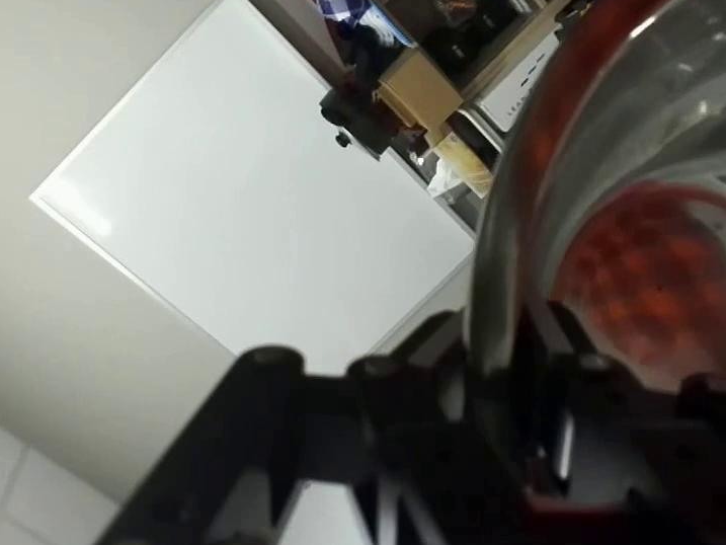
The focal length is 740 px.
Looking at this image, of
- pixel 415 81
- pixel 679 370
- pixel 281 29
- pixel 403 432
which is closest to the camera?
pixel 403 432

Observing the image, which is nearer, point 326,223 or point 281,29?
point 281,29

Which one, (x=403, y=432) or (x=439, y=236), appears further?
(x=439, y=236)

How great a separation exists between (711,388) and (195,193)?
2772 millimetres

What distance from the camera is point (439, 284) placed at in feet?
10.067

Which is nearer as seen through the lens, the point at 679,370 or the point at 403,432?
the point at 403,432

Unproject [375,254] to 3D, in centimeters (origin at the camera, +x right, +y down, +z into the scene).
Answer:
(4.7, -7.2, 297.6)

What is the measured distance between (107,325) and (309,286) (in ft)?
2.692

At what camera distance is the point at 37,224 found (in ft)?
9.074

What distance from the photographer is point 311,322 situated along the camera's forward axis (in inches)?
120.53

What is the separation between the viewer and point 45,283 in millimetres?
2863

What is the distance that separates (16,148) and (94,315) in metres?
0.710

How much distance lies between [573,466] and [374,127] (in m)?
2.390

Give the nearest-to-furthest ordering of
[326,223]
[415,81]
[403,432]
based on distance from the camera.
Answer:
[403,432] < [415,81] < [326,223]

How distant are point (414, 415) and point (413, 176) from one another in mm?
2788

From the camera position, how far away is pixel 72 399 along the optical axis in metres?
3.090

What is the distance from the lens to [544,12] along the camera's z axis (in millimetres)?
2314

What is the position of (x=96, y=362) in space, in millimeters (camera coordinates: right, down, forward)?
(-1085, 364, 3033)

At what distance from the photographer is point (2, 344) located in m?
2.943

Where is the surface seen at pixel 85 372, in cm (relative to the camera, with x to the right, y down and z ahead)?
(-113.5, 40.7, 304.7)

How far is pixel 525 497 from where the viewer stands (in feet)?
0.298

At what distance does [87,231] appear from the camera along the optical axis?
278.9cm

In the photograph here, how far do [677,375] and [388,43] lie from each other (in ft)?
7.634
